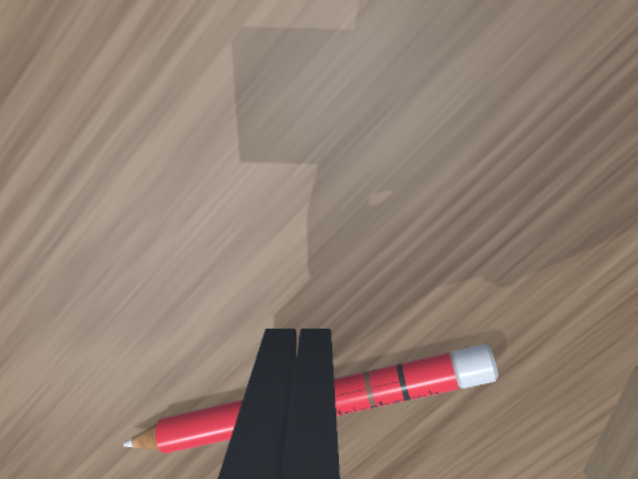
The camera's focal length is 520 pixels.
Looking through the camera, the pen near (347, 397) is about 0.134 metres away.
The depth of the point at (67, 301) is 0.138 metres.
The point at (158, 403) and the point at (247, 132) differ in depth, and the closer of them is the point at (247, 132).
